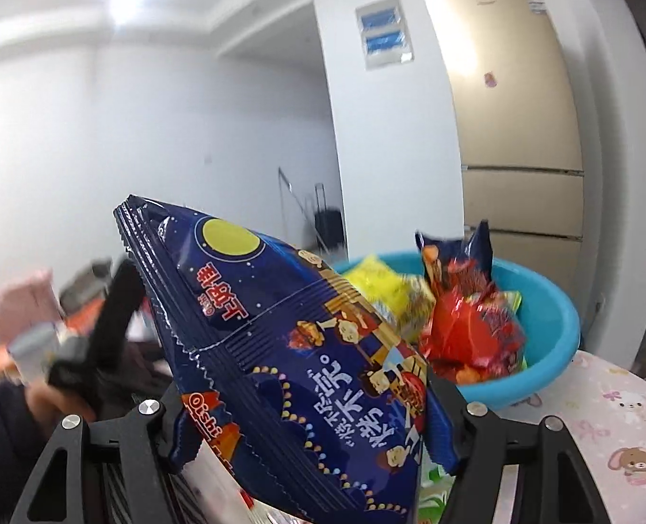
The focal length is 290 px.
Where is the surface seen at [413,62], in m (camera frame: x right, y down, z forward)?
(0.550, -1.192, 1.393)

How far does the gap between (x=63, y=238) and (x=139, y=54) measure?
166.6 centimetres

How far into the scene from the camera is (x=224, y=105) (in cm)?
246.6

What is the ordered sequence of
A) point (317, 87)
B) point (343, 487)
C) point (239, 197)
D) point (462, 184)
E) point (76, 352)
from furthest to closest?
point (317, 87)
point (239, 197)
point (462, 184)
point (76, 352)
point (343, 487)

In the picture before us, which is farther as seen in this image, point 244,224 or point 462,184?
point 244,224

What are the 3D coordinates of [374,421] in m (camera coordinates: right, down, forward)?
(0.016, 0.046, 0.076)

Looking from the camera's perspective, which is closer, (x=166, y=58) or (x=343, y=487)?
(x=343, y=487)

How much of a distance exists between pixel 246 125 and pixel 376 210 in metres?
1.743

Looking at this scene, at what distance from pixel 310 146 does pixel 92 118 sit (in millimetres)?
2513

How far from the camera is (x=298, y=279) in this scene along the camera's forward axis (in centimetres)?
9.6

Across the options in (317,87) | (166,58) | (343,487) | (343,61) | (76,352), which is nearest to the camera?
(343,487)

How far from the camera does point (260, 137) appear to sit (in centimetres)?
286.3

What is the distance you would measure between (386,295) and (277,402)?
0.204 metres

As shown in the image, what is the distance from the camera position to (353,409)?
76 millimetres

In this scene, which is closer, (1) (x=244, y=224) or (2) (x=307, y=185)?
(1) (x=244, y=224)

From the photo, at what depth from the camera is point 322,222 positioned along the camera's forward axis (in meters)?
3.442

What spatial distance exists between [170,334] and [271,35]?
294.3 cm

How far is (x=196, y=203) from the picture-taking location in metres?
2.434

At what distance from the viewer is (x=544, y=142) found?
30.66 inches

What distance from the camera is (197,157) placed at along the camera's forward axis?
7.761 feet

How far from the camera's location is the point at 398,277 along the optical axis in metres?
0.282

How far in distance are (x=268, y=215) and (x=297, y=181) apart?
0.586 m

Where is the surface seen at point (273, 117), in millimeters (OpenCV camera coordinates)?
(-537, -1615, 2946)
